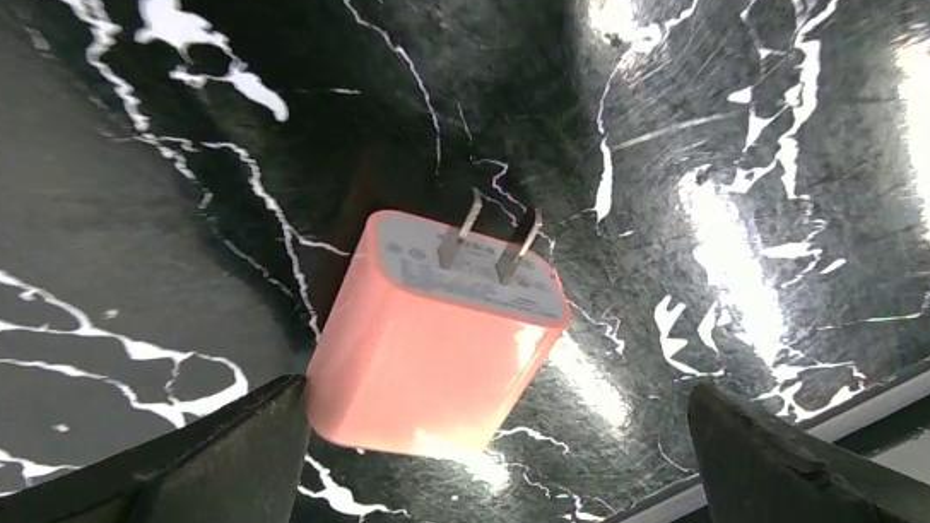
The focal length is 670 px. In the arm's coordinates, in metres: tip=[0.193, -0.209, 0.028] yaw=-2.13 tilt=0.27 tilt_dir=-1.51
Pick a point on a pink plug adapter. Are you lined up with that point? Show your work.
Pink plug adapter: pixel (438, 342)
Spot straight below the gripper: (501, 396)
Offset right in the picture: about -0.013 m
Offset up in the picture: about 0.026 m
Picture right, in the arm's axes = (cos(yaw), sin(yaw)) = (cos(-2.13), sin(-2.13)) = (-0.531, -0.848)
Picture up, in the arm's axes = (-sin(yaw), cos(yaw)) = (0.848, -0.531)
Move = offset right * picture right + offset up * picture up = -0.013 * (-0.531, -0.848) + 0.026 * (0.848, -0.531) = (0.029, -0.003) m
Goal = tip + move = (0.193, -0.209) + (0.029, -0.003) = (0.222, -0.212) m
Length of the move = sqrt(0.029^2 + (-0.003)^2) = 0.029 m
Lined up (within 0.02 m)? 0.029 >= 0.02, so no
